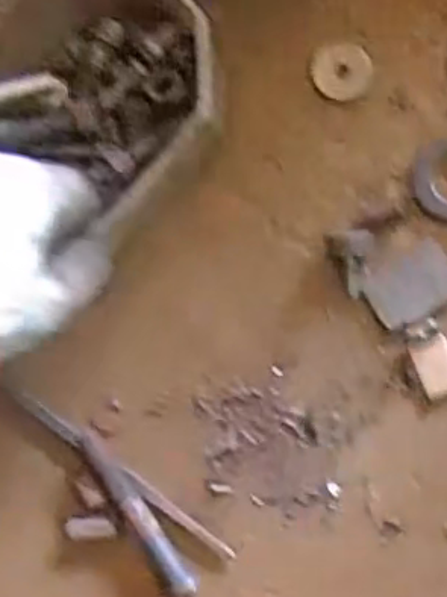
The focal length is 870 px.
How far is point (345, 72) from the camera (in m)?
0.458
